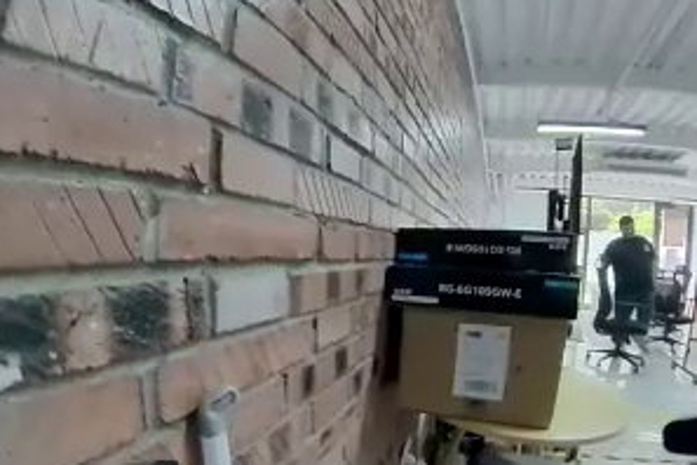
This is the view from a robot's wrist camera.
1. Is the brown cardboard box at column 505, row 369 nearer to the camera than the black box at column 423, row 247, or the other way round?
The brown cardboard box
